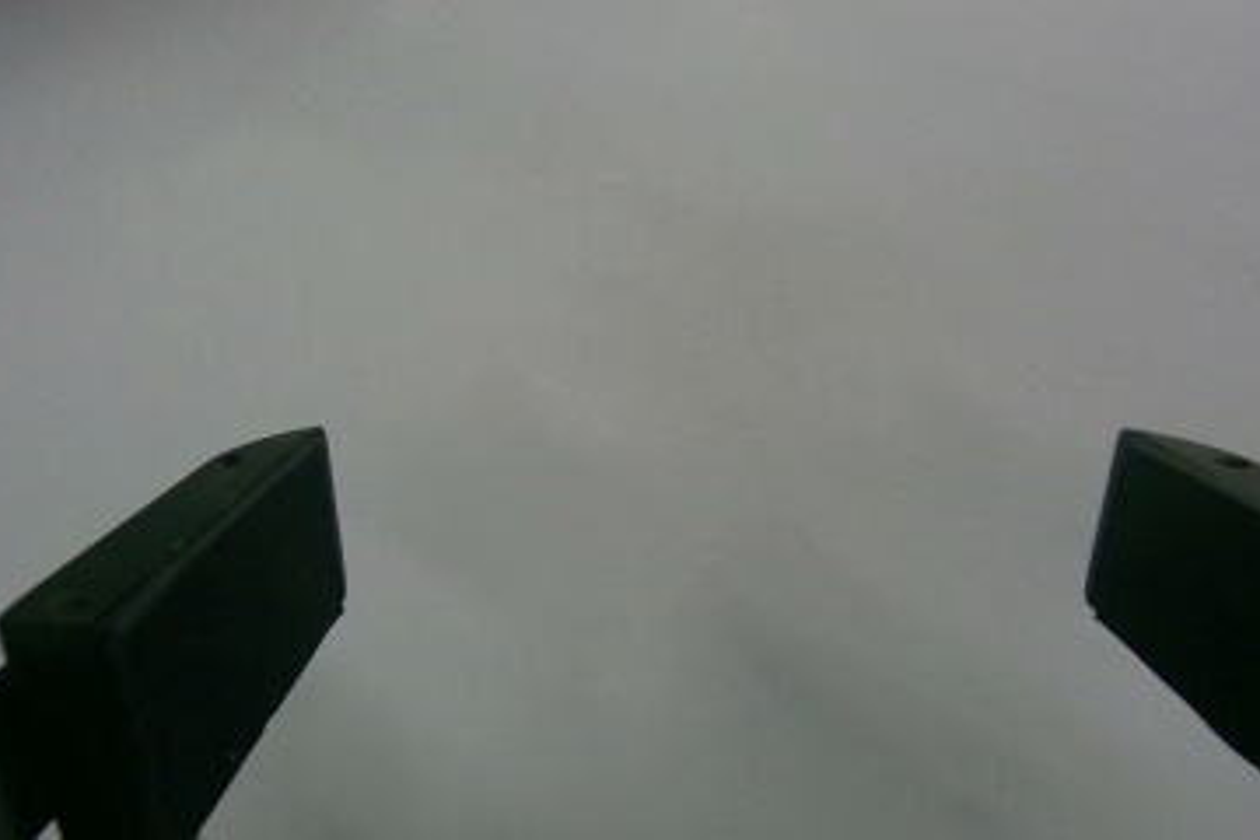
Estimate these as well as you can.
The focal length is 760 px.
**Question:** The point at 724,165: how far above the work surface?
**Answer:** 0 cm

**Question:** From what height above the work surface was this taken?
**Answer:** 16 cm

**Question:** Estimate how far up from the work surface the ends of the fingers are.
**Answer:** 5 cm

